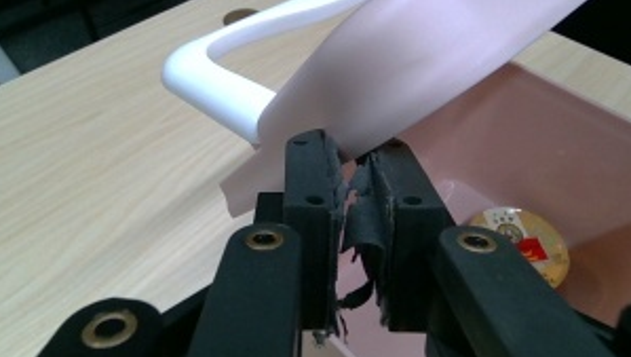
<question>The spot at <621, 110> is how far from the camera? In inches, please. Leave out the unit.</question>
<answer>18.0</answer>
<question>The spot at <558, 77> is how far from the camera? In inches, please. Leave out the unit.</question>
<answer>19.2</answer>
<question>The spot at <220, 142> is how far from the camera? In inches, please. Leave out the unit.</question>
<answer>16.7</answer>
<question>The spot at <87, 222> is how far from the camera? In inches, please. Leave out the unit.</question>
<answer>14.5</answer>
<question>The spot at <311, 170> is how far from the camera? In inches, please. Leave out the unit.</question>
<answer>3.5</answer>
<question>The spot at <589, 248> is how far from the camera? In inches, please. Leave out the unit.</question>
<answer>13.2</answer>
